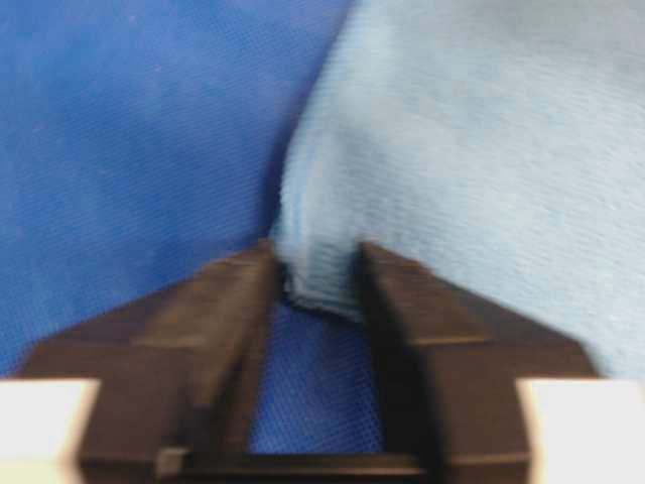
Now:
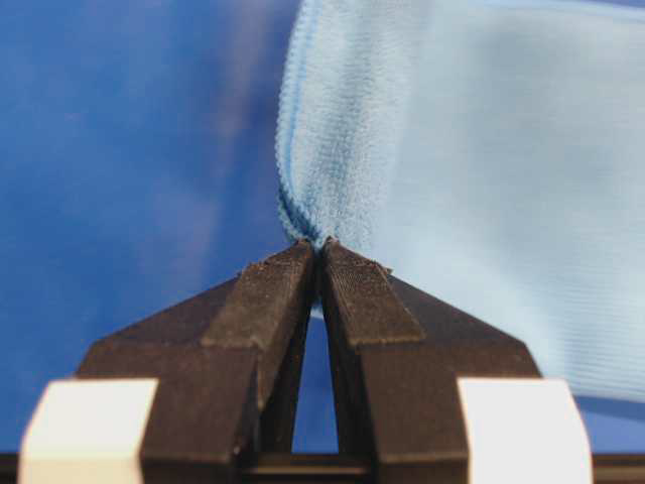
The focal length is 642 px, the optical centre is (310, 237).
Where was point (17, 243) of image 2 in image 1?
[90, 80]
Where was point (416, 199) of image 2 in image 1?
out of view
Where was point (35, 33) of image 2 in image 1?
out of view
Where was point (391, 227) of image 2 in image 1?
out of view
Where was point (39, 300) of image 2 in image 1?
[111, 170]
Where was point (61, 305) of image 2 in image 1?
[144, 182]
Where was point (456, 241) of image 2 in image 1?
out of view
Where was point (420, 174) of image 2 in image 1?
out of view
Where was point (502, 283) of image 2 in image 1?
out of view
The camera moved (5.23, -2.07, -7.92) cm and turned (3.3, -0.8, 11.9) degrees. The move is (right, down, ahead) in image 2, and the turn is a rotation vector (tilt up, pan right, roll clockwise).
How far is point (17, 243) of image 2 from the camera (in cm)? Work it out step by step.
Match in image 1: (90, 80)
Lens distortion: small
Corrected for the turn = (90, 80) rotated by (-3.3, 0.8, -11.9) degrees = (79, 166)
Disparity in y = 166 - 243 = -77 px
Pixels from centre = 166 - 237 = -71 px
Depth = (focal length × move down - pixels from centre × move ahead) / disparity = (642 × (-2.07) - (-71) × (-7.92)) / (-77) = (-1328.94 - 562.32) / (-77) = -1891.26 / (-77) = 24.6 cm
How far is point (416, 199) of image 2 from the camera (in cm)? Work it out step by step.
Match in image 1: out of view, so can't triangulate
Depth ≈ 21.3 cm
